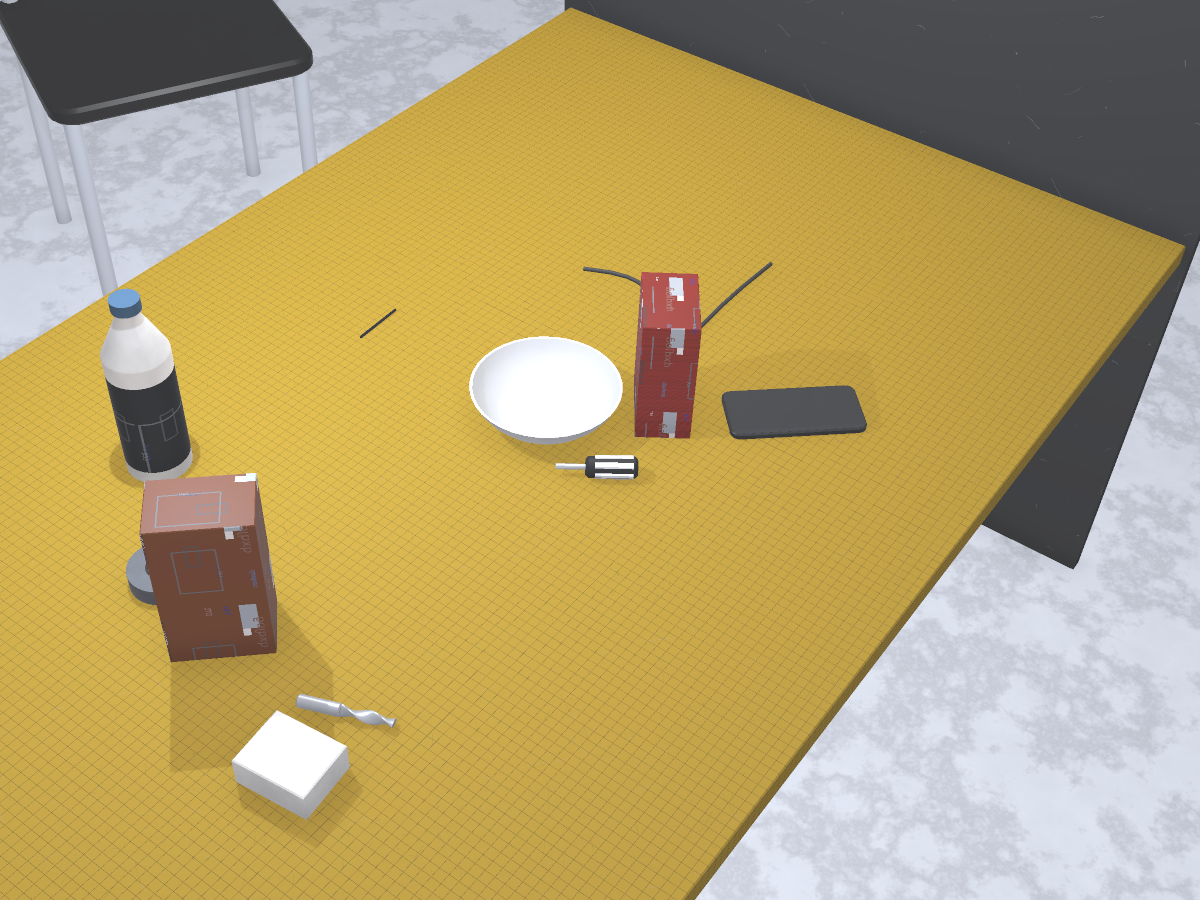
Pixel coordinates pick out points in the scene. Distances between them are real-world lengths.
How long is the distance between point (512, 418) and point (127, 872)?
2.089ft

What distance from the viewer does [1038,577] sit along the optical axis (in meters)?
2.380

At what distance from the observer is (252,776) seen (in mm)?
1311

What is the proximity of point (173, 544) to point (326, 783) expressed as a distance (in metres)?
0.245

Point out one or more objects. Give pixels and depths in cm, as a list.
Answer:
- box (210,566): 134.6 cm
- phone (793,412): 170.1 cm

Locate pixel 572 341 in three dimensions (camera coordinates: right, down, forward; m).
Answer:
(-0.031, -0.122, 1.720)

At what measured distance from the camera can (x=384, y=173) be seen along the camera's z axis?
202.4cm

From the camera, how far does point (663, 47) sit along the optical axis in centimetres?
229.3

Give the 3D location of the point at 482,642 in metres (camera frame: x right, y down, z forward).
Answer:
(-0.112, 0.183, 1.459)

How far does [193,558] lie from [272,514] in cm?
23.6

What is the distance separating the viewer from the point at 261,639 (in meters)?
1.423

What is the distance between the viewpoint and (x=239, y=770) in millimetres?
1317

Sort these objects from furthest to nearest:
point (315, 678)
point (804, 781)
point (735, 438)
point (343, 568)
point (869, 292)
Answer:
point (804, 781)
point (869, 292)
point (735, 438)
point (343, 568)
point (315, 678)

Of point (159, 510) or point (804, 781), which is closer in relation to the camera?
point (159, 510)

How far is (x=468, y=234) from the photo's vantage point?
1933 mm

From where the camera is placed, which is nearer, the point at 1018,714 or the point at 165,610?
the point at 165,610

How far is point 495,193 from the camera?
6.562ft

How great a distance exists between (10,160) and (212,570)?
206.1cm
